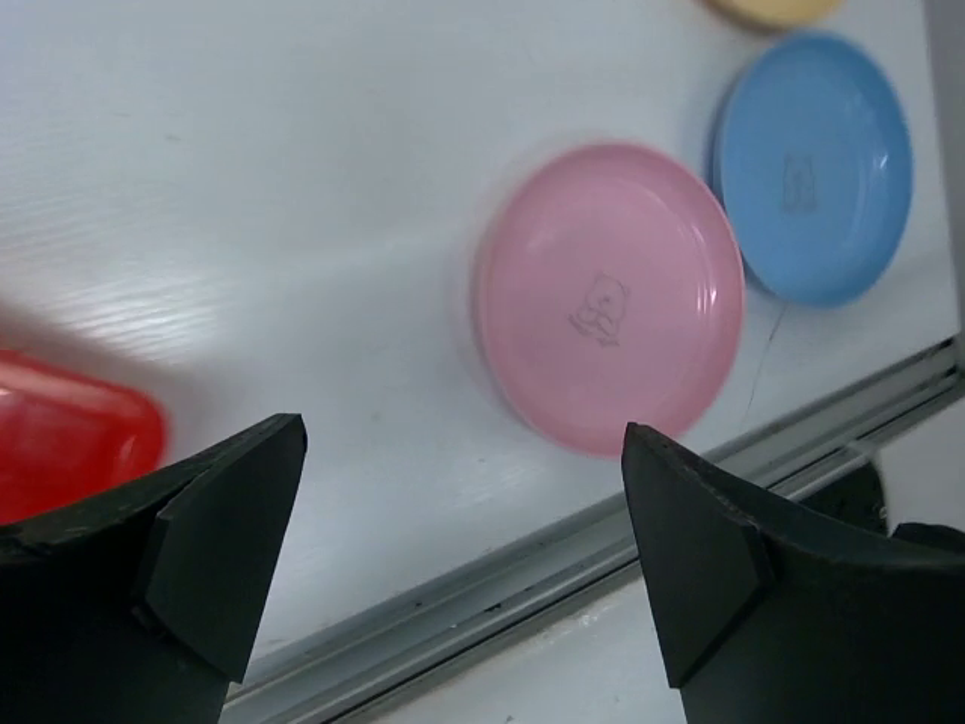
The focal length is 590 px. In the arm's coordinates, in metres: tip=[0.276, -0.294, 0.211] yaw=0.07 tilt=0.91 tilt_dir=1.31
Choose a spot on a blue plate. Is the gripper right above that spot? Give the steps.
Blue plate: at (811, 144)
Where the gripper would land: (334, 384)
Gap right in the picture ≈ 0.362 m
Gap up in the picture ≈ 0.181 m
Picture right, in the arm's axes = (cos(yaw), sin(yaw)) = (cos(0.07), sin(0.07)) = (0.998, 0.070)
Picture up, in the arm's axes = (-sin(yaw), cos(yaw)) = (-0.070, 0.998)
Move = gap right × picture right + gap up × picture up = 0.362 × (0.998, 0.070) + 0.181 × (-0.070, 0.998) = (0.349, 0.206) m
New position = tip + move = (0.276, -0.294) + (0.349, 0.206) = (0.625, -0.088) m
Length of the move = √(0.349² + 0.206²) = 0.405 m
Lined up (within 0.02 m)? 0.405 ≥ 0.02, so no
